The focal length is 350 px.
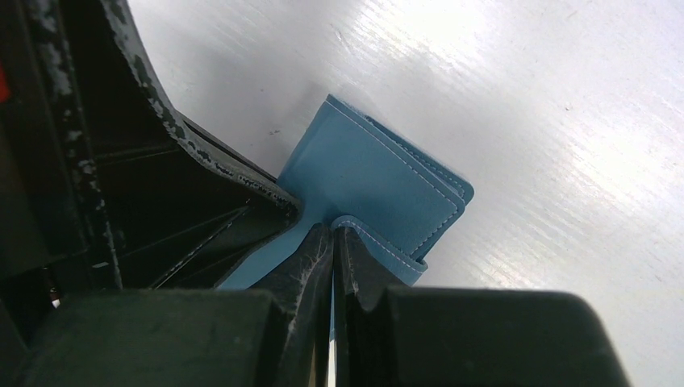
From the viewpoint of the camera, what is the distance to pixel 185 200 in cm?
9.8

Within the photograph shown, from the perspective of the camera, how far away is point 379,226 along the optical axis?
0.152 meters

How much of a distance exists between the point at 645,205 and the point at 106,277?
0.642 ft

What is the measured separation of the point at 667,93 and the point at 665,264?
7.5 cm

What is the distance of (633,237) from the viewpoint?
0.151 m

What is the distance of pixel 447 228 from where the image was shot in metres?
0.151

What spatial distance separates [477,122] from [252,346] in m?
0.136

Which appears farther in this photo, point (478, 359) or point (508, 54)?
point (508, 54)

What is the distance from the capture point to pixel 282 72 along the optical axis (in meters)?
0.151

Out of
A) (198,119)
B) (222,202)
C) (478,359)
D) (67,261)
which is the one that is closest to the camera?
(478,359)

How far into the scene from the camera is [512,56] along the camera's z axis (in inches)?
5.36

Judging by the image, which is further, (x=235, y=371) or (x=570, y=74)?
(x=570, y=74)

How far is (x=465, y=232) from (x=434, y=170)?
3.4 cm

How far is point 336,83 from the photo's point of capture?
150 millimetres

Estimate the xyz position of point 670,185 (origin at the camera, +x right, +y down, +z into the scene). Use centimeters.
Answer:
(13.7, -0.3, 14.2)

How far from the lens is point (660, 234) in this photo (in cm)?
14.9

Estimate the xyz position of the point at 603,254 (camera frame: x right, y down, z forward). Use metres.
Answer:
(0.119, 0.028, 0.155)

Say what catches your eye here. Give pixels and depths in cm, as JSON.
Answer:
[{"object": "holder", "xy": [363, 172], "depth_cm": 14.6}]
